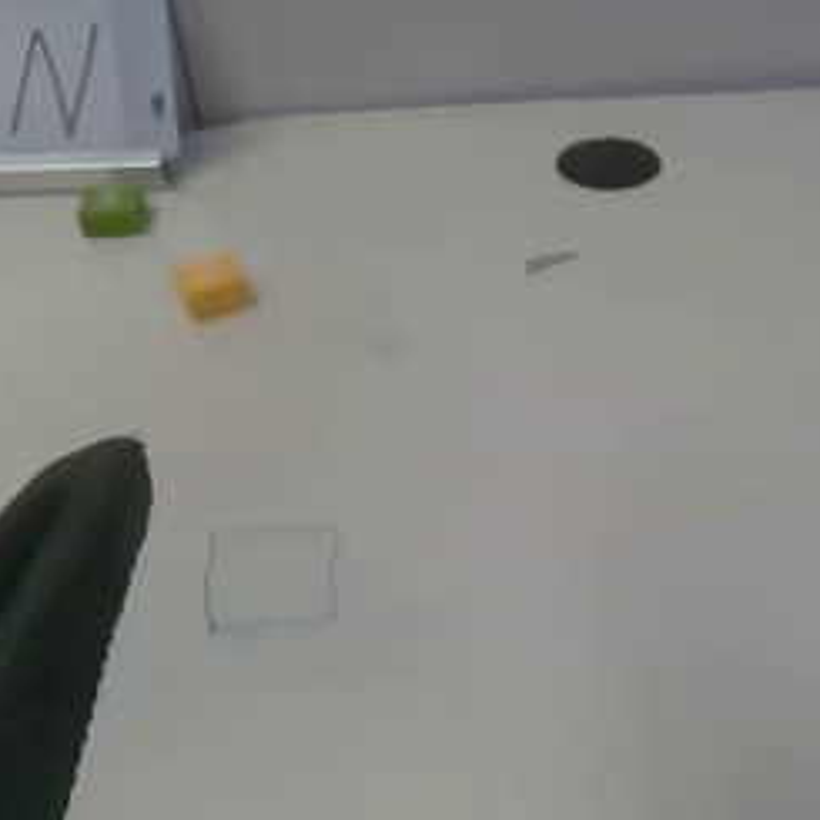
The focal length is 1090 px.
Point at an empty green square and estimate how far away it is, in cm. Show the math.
Pixel: (276, 574)
Endpoints: (205, 580), (336, 580)
Size in pixels = 336 - 205 = 131 px
True size ≈ 5.0 cm
Distance from the camera = focal length * true size / size in pixels = 1090 * 5.0 / 131 = 41.6 cm
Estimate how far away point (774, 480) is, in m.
0.432
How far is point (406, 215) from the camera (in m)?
0.584
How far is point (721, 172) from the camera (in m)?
0.601
